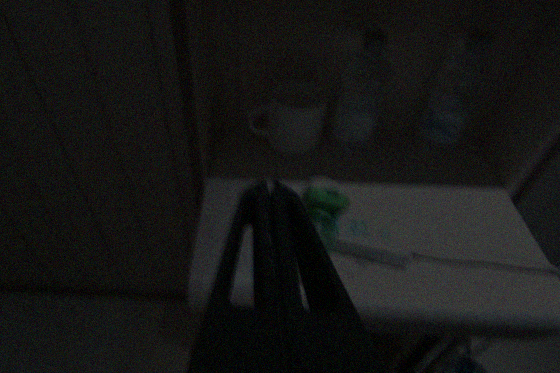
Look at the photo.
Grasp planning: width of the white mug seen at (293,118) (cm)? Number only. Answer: 11.4
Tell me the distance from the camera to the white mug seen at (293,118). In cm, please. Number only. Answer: 57.5
